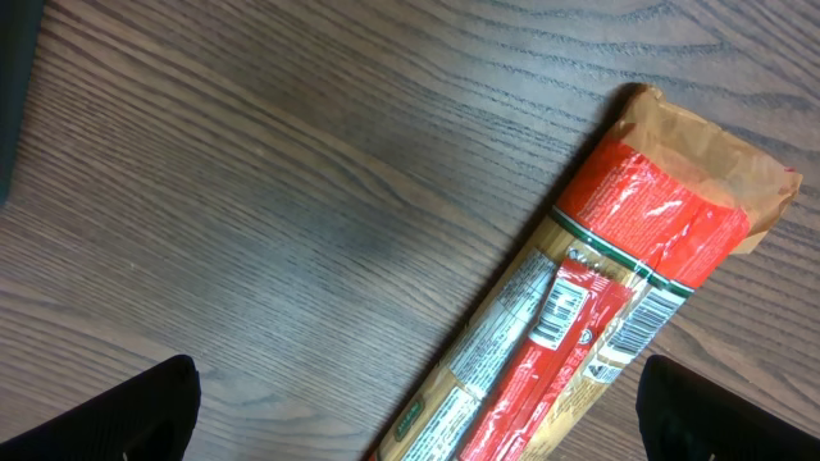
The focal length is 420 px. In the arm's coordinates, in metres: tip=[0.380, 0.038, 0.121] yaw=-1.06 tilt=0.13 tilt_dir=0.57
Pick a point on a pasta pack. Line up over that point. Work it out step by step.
Pasta pack: at (577, 319)
Where the gripper would land: (413, 217)
Error right in the picture ≈ 0.077 m
Error up in the picture ≈ -0.036 m
Picture right, in the arm's axes = (cos(yaw), sin(yaw)) = (cos(-1.06), sin(-1.06)) = (0.489, -0.872)
Picture up, in the arm's axes = (-sin(yaw), cos(yaw)) = (0.872, 0.489)
Move = error right × picture right + error up × picture up = 0.077 × (0.489, -0.872) + (-0.036) × (0.872, 0.489) = (0.006, -0.085) m
Target = tip + move = (0.380, 0.038) + (0.006, -0.085) = (0.386, -0.047) m
Length of the move = √(0.006² + (-0.085)²) = 0.085 m
Lined up to begin with (within 0.02 m)? 0.085 ≥ 0.02, so no
